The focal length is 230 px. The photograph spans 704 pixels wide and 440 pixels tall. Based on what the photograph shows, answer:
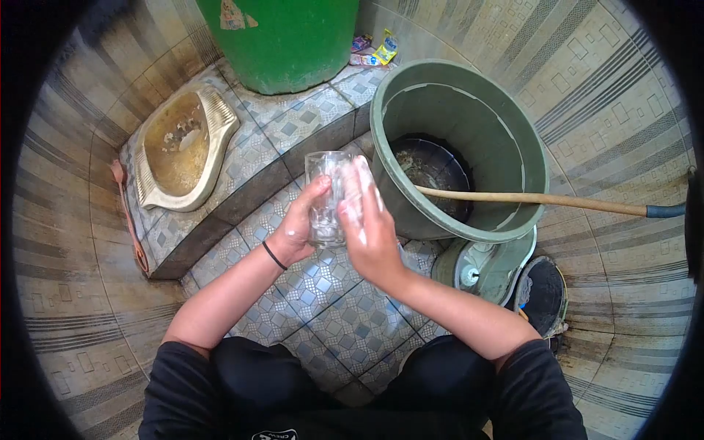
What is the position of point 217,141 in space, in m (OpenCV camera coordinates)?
(-0.377, -0.229, 0.488)

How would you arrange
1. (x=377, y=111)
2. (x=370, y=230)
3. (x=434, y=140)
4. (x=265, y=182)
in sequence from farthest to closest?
(x=434, y=140)
(x=265, y=182)
(x=377, y=111)
(x=370, y=230)

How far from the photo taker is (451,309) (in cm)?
26.9

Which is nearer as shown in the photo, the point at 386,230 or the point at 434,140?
the point at 386,230

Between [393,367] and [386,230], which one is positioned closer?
[386,230]

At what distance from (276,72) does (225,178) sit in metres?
0.32

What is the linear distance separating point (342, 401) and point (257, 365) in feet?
1.67

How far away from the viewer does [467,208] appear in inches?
26.04

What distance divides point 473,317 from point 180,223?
2.327ft

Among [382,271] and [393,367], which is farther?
[393,367]

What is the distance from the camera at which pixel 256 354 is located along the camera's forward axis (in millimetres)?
285

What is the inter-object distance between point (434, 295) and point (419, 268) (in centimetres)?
43.2

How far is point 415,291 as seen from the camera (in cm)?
28.1

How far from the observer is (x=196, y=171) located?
560mm

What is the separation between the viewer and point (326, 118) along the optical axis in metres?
0.57

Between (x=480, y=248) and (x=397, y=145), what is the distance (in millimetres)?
461

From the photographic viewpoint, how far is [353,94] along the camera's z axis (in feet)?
1.92

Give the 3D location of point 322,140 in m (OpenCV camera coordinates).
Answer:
(-0.101, -0.249, 0.613)

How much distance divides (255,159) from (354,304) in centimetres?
50.9

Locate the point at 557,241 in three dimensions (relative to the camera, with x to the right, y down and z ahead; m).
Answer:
(0.641, 0.045, 0.511)

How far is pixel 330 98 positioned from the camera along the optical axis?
582mm

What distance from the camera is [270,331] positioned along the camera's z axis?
24.75 inches

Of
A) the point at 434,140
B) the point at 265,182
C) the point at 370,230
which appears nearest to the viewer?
the point at 370,230
